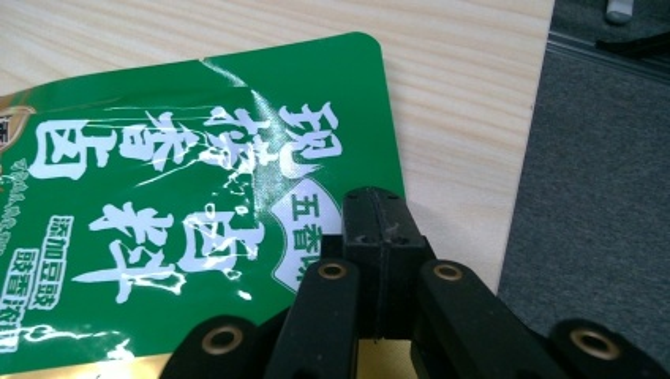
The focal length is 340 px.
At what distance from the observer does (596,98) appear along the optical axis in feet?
3.112

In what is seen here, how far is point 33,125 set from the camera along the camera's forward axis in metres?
0.135

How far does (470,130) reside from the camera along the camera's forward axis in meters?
0.142

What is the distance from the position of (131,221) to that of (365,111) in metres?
0.098

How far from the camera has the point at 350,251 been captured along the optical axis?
75 mm

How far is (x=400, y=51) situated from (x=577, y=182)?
915 millimetres

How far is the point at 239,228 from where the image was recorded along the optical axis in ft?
0.402

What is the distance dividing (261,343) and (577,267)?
0.939 m

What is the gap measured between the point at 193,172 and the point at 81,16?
0.109 m

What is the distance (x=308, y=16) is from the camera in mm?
164

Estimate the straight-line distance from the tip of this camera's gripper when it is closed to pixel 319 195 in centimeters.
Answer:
2.2

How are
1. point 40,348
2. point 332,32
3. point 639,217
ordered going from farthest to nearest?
point 639,217
point 332,32
point 40,348

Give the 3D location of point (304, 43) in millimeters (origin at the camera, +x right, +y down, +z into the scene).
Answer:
(-13, -64, 149)

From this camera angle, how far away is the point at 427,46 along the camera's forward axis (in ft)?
0.514

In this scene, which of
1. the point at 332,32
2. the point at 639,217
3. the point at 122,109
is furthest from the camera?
the point at 639,217

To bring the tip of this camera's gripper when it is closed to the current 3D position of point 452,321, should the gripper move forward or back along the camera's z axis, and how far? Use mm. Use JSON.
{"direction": "back", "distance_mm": 56}

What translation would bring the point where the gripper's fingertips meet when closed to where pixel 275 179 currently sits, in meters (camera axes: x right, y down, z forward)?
(-0.031, -0.010, 0.017)

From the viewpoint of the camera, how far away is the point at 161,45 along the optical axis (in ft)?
0.519

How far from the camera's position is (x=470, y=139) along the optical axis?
0.461ft

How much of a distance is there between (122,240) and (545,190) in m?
0.950

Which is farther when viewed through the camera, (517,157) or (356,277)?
(517,157)

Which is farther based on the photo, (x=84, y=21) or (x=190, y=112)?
(x=84, y=21)

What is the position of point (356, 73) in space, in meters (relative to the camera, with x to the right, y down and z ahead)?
(0.009, -0.050, 0.148)

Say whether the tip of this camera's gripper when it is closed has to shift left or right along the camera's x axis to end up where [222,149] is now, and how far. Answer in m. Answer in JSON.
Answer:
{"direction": "left", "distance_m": 0.052}

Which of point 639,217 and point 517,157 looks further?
point 639,217

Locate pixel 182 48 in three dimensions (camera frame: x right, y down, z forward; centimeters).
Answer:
(-7.0, -6.5, 15.8)
